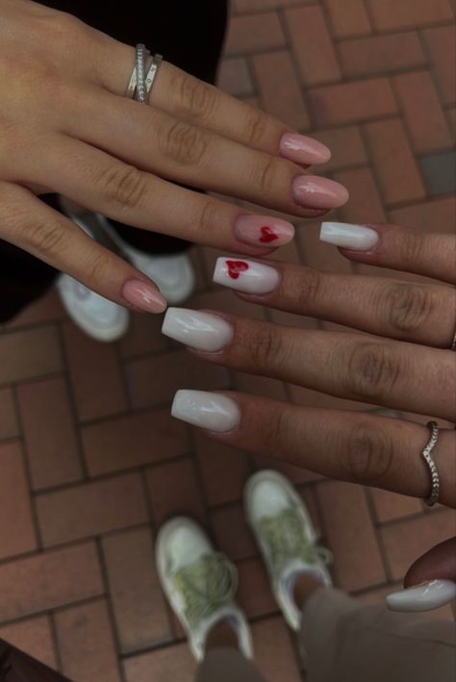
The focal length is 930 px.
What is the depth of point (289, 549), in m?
1.452
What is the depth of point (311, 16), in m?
1.752
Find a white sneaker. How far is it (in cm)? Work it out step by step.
Position in the image: (285, 538)
Endpoints: (266, 470), (298, 628)
Size in the image = √((298 - 266)² + (628 - 470)²) = 161 px
Physical size ≈ 25.4 cm
Distance = focal length × physical size / size in the image = 930 × 25.4 / 161 = 146.7 cm
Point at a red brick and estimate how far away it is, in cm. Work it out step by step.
Position in the image: (136, 591)
Endpoints: (125, 532), (144, 648)
Size in the image = √((144 - 125)² + (648 - 532)²) = 118 px
Physical size ≈ 18.5 cm
Distance = focal length × physical size / size in the image = 930 × 18.5 / 118 = 145.8 cm
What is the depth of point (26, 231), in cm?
99.1
